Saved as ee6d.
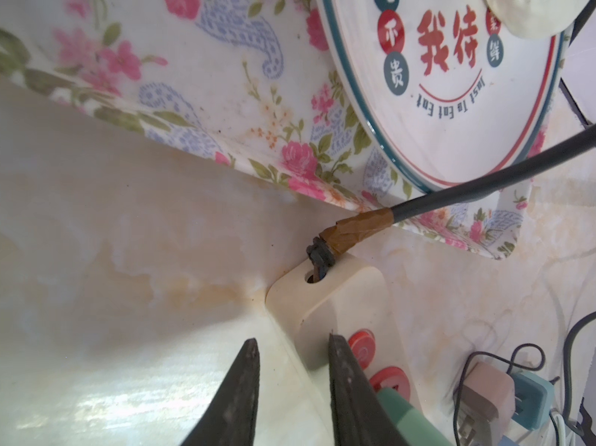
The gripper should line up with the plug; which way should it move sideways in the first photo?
right
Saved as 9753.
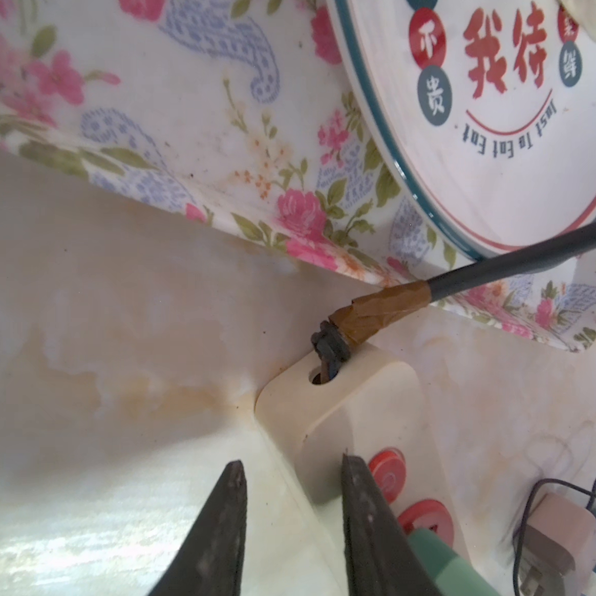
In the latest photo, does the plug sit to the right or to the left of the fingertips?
right
